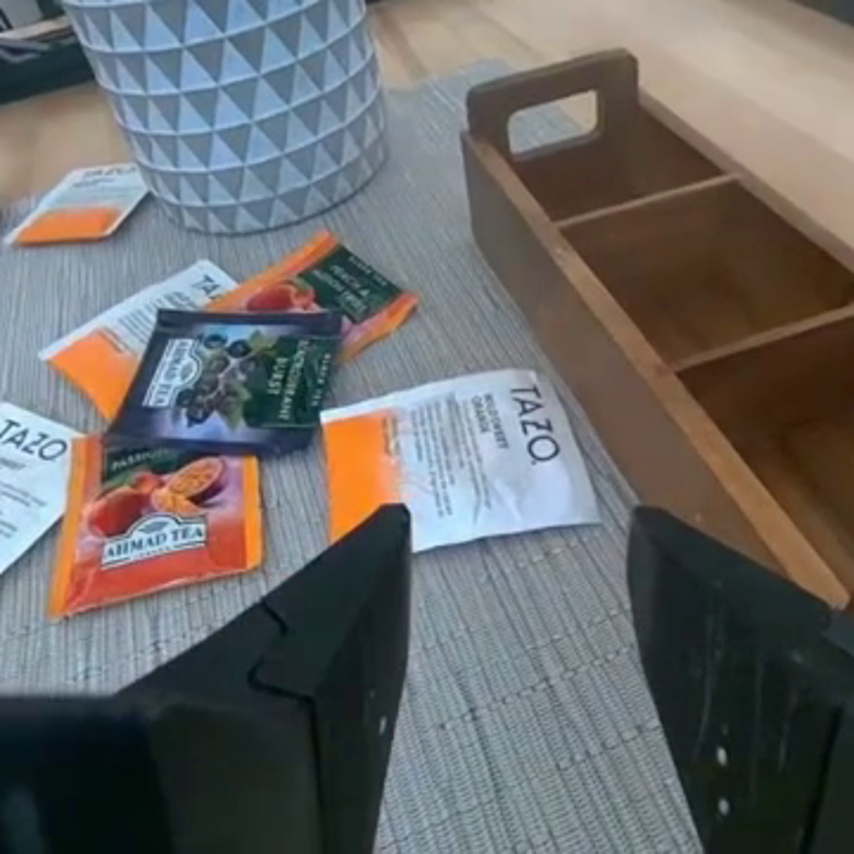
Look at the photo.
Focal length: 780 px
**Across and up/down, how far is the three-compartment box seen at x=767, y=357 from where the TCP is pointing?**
Needs 7 cm to the right and 0 cm up to point at the three-compartment box seen at x=767, y=357.

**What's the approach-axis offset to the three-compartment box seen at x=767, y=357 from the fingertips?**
About 9 cm along the axis.

